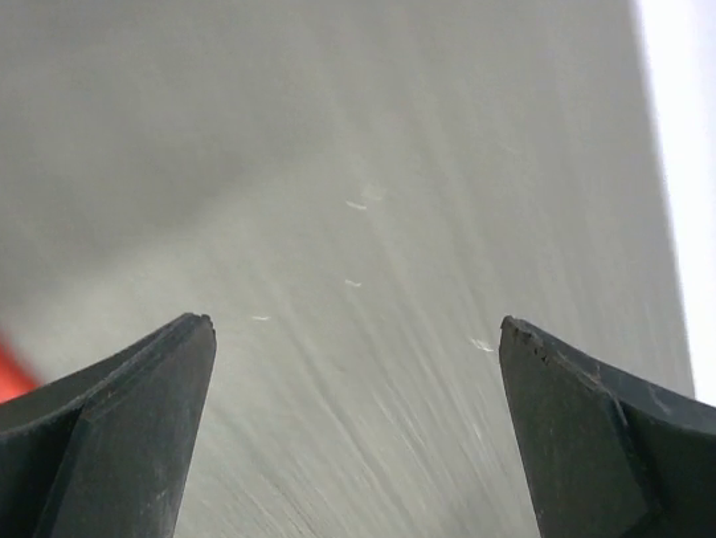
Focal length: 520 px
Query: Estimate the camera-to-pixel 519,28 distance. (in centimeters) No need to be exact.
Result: 42
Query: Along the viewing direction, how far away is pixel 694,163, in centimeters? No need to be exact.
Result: 59
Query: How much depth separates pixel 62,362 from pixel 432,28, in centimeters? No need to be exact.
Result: 9
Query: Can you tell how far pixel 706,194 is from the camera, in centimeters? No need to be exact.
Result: 60
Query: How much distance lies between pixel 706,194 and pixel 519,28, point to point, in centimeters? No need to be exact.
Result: 35
